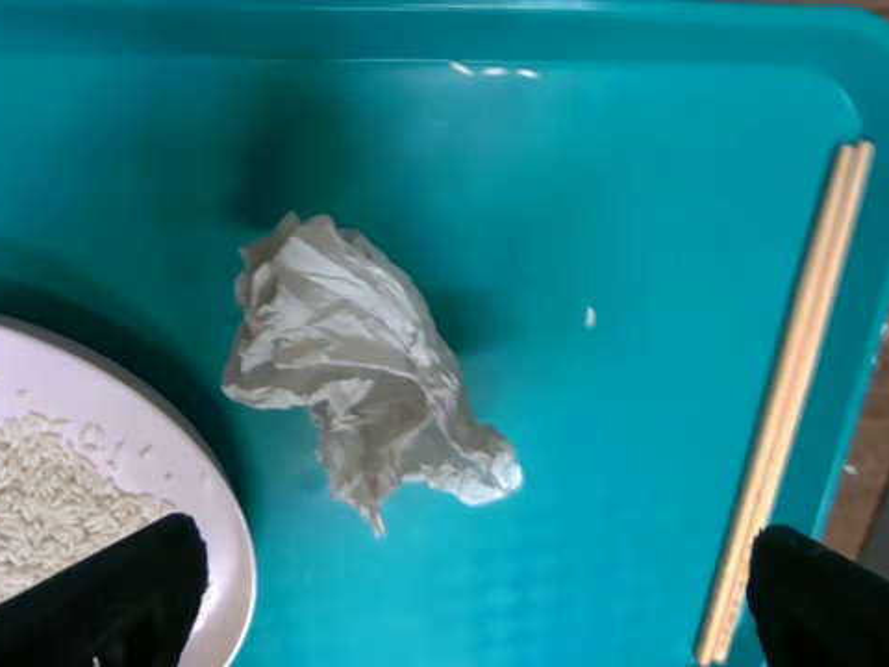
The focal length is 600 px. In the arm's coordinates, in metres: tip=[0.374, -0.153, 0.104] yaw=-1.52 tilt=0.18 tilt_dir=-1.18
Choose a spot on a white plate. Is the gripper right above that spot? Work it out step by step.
White plate: pixel (26, 371)
Going straight down, the gripper lands at: (433, 371)
Offset right in the image ≈ -0.117 m
Offset up in the image ≈ -0.011 m
Image right, in the arm's axes = (cos(yaw), sin(yaw)) = (cos(-1.52), sin(-1.52)) = (0.051, -0.999)
Image up, in the arm's axes = (-sin(yaw), cos(yaw)) = (0.999, 0.051)
Move = offset right * image right + offset up * image up = -0.117 * (0.051, -0.999) + (-0.011) * (0.999, 0.051) = (-0.017, 0.116) m
Target = tip + move = (0.374, -0.153) + (-0.017, 0.116) = (0.357, -0.037) m
Length of the move = sqrt((-0.017)^2 + 0.116^2) = 0.117 m
Lined up (within 0.02 m)? 0.117 >= 0.02, so no
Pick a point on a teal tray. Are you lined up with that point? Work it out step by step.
Teal tray: pixel (113, 130)
Going straight down, the gripper lands at: (433, 371)
Offset right in the image ≈ -0.081 m
Offset up in the image ≈ 0.056 m
Image right, in the arm's axes = (cos(yaw), sin(yaw)) = (cos(-1.52), sin(-1.52)) = (0.051, -0.999)
Image up, in the arm's axes = (-sin(yaw), cos(yaw)) = (0.999, 0.051)
Move = offset right * image right + offset up * image up = -0.081 * (0.051, -0.999) + 0.056 * (0.999, 0.051) = (0.052, 0.084) m
Target = tip + move = (0.374, -0.153) + (0.052, 0.084) = (0.426, -0.069) m
Length of the move = sqrt(0.052^2 + 0.084^2) = 0.099 m
Lined up (within 0.02 m)? 0.099 >= 0.02, so no
